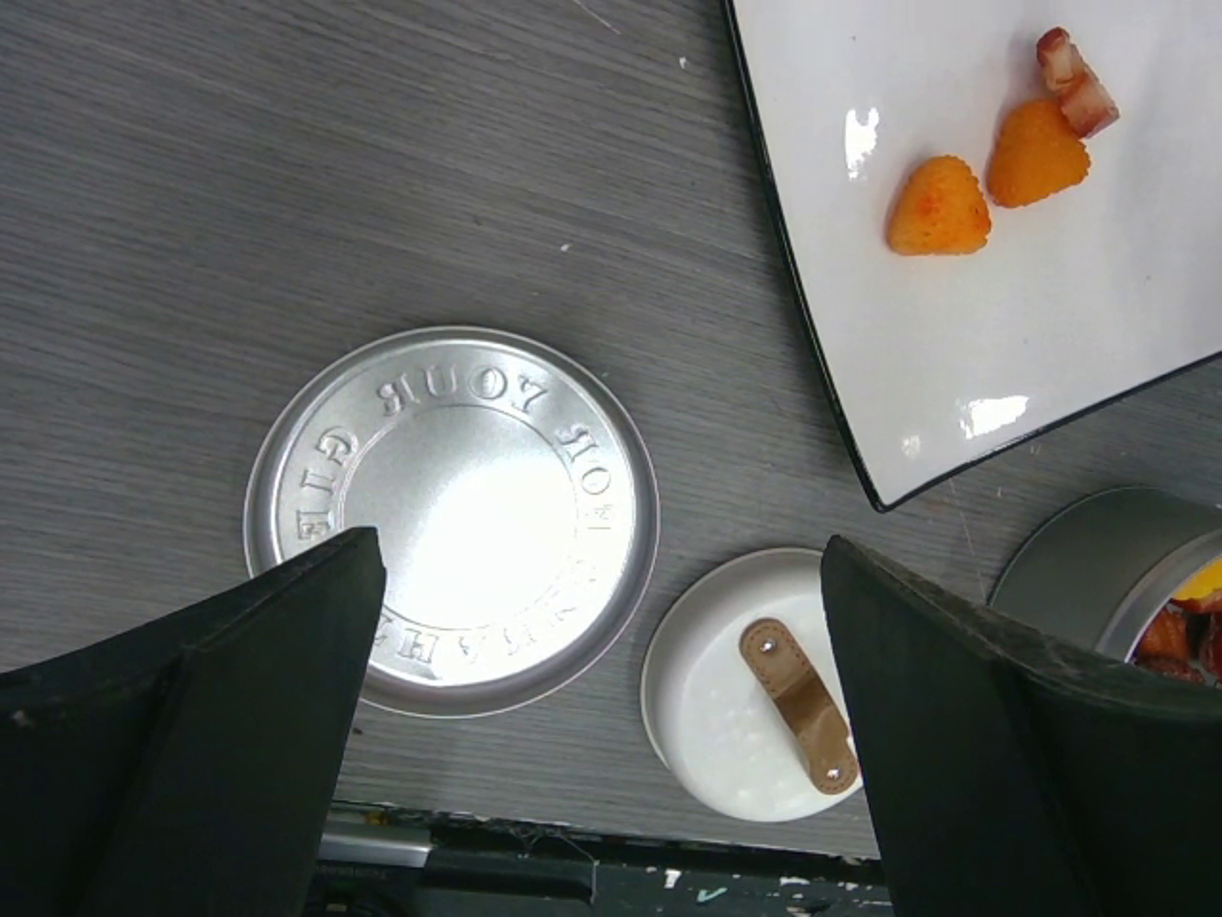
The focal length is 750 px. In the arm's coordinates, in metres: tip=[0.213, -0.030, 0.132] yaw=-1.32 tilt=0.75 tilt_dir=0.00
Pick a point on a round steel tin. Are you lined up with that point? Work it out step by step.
Round steel tin: at (499, 469)
Spot straight below the gripper: (529, 455)
Offset right in the image: about -0.010 m
Offset up in the image: about -0.005 m
Image right, in the arm's axes = (cos(yaw), sin(yaw)) = (cos(-1.32), sin(-1.32)) = (0.248, -0.969)
Image up, in the arm's axes = (-sin(yaw), cos(yaw)) = (0.969, 0.248)
Move = offset right * image right + offset up * image up = -0.010 * (0.248, -0.969) + (-0.005) * (0.969, 0.248) = (-0.007, 0.008) m
New position = tip + move = (0.213, -0.030) + (-0.007, 0.008) = (0.206, -0.022) m
Distance to move = sqrt((-0.007)^2 + 0.008^2) = 0.011 m
Lined up (within 0.02 m)? 0.011 < 0.02, so yes
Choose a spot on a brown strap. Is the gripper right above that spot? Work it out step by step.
Brown strap: at (778, 663)
Spot straight below the gripper: (529, 455)
Offset right in the image: about 0.087 m
Offset up in the image: about -0.075 m
Image right, in the arm's axes = (cos(yaw), sin(yaw)) = (cos(-1.32), sin(-1.32)) = (0.248, -0.969)
Image up, in the arm's axes = (-sin(yaw), cos(yaw)) = (0.969, 0.248)
Move = offset right * image right + offset up * image up = 0.087 * (0.248, -0.969) + (-0.075) * (0.969, 0.248) = (-0.051, -0.103) m
New position = tip + move = (0.213, -0.030) + (-0.051, -0.103) = (0.162, -0.133) m
Distance to move = sqrt((-0.051)^2 + (-0.103)^2) = 0.115 m
Lined up (within 0.02 m)? 0.115 >= 0.02, so no
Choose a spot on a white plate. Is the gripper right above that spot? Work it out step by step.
White plate: at (957, 358)
Spot straight below the gripper: (529, 455)
Offset right in the image: about 0.158 m
Offset up in the image: about 0.035 m
Image right, in the arm's axes = (cos(yaw), sin(yaw)) = (cos(-1.32), sin(-1.32)) = (0.248, -0.969)
Image up, in the arm's axes = (-sin(yaw), cos(yaw)) = (0.969, 0.248)
Move = offset right * image right + offset up * image up = 0.158 * (0.248, -0.969) + 0.035 * (0.969, 0.248) = (0.073, -0.144) m
New position = tip + move = (0.213, -0.030) + (0.073, -0.144) = (0.286, -0.174) m
Distance to move = sqrt(0.073^2 + (-0.144)^2) = 0.161 m
Lined up (within 0.02 m)? 0.161 >= 0.02, so no
